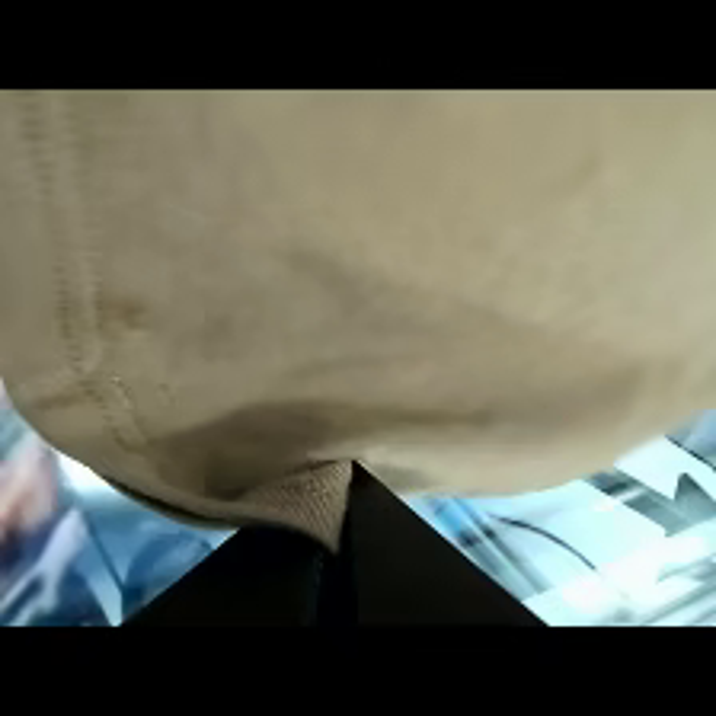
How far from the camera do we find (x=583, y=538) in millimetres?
352

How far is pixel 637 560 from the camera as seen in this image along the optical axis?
1.275 ft

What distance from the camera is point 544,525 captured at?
1.088ft

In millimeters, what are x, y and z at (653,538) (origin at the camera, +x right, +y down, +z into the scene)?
(160, 84, 383)

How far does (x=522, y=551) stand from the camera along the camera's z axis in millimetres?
332

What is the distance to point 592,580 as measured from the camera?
1.232 feet

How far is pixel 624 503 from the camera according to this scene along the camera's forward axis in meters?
0.353

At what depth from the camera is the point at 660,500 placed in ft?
1.201

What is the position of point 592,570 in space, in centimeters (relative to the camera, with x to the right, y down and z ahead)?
(12.5, 9.7, 37.1)

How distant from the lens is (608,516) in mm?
354

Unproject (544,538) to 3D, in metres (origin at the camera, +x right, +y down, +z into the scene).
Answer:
(0.093, 0.074, 0.338)

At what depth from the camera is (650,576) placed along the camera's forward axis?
406 millimetres
